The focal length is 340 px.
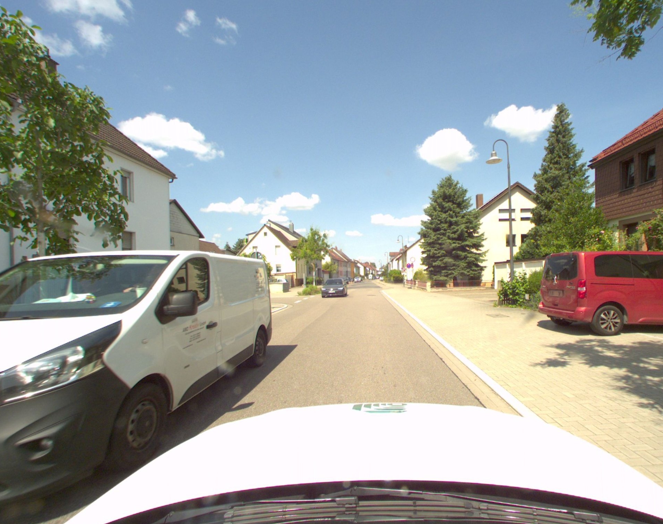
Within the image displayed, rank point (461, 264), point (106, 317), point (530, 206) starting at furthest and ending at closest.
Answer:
point (530, 206) > point (461, 264) > point (106, 317)

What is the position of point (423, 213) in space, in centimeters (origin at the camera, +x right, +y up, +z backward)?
(931, 474, -3282)

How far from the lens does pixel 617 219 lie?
12369 millimetres

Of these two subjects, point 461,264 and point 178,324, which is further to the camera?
point 461,264

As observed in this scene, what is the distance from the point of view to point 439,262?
1172 inches

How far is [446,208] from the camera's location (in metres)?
30.2

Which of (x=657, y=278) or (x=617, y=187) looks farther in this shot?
(x=617, y=187)

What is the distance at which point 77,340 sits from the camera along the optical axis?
9.76 ft

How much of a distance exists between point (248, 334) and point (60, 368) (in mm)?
2735

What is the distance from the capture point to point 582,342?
20.2 feet

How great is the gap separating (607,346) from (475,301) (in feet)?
36.8

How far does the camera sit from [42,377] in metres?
2.87

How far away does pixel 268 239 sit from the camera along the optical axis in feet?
183

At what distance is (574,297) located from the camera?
689 centimetres

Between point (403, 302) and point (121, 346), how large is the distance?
1714 centimetres

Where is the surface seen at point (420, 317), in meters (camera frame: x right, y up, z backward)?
(3.31, -2.01, -11.97)

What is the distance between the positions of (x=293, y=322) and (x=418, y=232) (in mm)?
22455

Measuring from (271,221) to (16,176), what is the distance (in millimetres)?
58037

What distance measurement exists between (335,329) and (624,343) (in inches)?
271

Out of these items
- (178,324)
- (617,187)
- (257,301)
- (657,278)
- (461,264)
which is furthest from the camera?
(461,264)

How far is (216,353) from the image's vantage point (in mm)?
4380

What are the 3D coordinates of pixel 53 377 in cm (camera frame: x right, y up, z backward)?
(-208, -87, -283)
